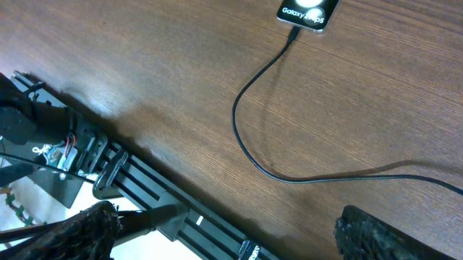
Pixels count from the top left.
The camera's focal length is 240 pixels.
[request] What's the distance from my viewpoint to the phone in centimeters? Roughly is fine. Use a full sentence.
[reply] Measured from the camera, the phone is 32 centimeters away.
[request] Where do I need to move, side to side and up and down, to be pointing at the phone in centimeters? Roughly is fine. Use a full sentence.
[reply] Before approaching the phone, the arm must first move 10 centimeters right and 8 centimeters up.
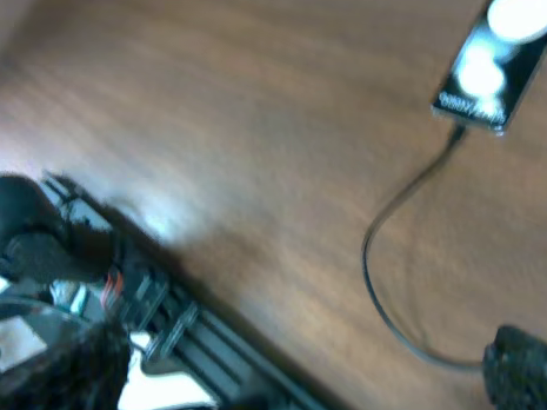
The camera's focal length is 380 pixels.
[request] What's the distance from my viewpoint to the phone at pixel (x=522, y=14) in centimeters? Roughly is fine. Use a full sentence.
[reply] Measured from the camera, the phone is 36 centimeters away.
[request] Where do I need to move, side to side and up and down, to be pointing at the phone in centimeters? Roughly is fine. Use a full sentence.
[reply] Before approaching the phone, the arm must first move 20 centimeters right and 8 centimeters up.
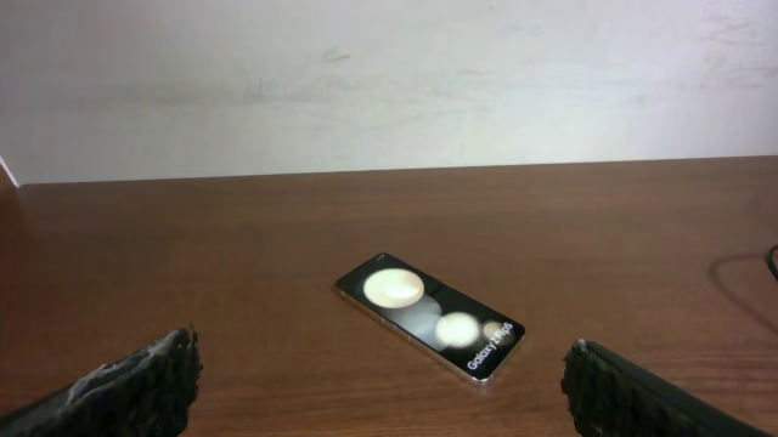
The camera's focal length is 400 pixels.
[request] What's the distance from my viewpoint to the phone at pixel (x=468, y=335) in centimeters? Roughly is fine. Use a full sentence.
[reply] Measured from the camera, the phone is 32 centimeters away.
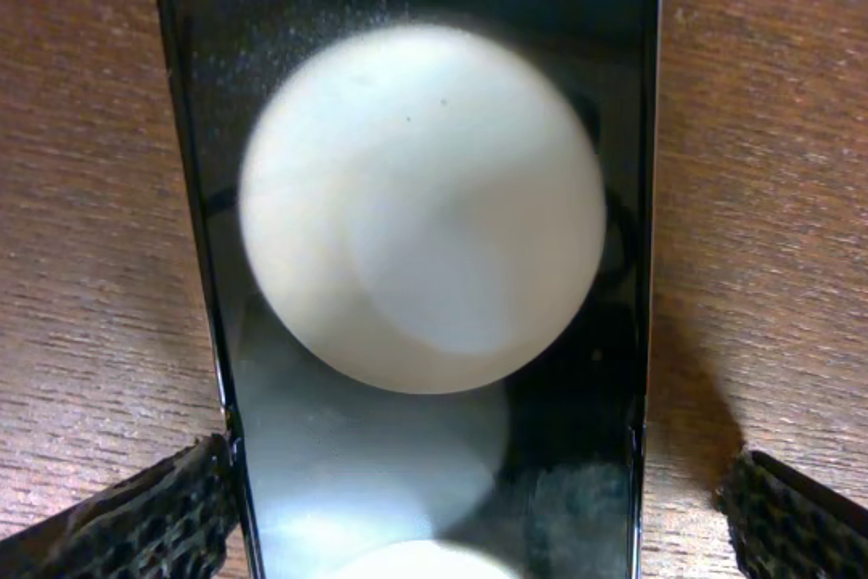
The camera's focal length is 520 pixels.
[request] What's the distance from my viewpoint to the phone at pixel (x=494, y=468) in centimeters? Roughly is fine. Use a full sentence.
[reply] Measured from the camera, the phone is 9 centimeters away.
